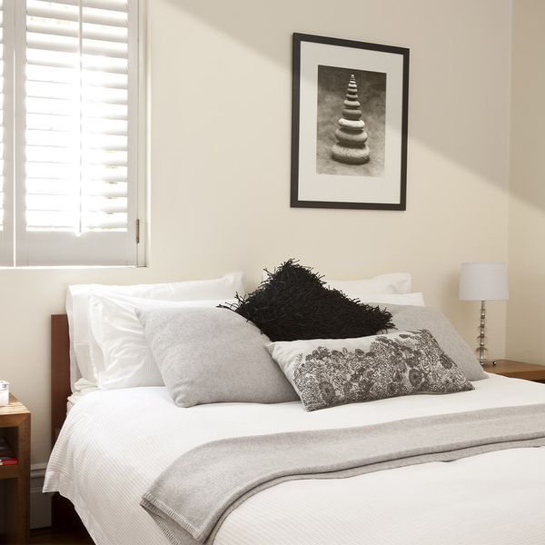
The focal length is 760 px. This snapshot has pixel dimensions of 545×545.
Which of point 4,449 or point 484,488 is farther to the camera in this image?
point 4,449

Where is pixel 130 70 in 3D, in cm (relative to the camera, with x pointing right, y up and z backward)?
(-60, 86, -321)

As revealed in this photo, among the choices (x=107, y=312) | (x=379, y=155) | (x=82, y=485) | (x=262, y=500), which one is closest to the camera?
(x=262, y=500)

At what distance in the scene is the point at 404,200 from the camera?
12.5ft

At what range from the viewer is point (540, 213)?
12.9ft

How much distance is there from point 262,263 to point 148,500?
1.81m

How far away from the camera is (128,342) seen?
110 inches

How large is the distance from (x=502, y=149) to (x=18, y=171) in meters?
2.52

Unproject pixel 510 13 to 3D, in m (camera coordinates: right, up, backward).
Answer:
(1.28, 1.40, -4.09)

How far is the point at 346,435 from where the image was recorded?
200cm

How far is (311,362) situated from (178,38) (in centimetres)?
160

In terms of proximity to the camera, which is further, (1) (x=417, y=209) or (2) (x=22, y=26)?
(1) (x=417, y=209)

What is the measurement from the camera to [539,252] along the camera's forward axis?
3.96 m

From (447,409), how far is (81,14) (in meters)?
2.13

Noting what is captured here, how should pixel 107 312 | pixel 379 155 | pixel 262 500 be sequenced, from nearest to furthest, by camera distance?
pixel 262 500 < pixel 107 312 < pixel 379 155

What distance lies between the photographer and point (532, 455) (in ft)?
6.17

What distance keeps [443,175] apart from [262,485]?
265cm

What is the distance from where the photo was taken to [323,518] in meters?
1.46

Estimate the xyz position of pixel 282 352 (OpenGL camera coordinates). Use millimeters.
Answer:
(36, -276, -2598)

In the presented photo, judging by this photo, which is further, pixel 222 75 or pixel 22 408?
pixel 222 75

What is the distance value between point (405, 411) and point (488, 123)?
87.8 inches

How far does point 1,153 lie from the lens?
299 cm

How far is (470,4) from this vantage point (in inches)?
156
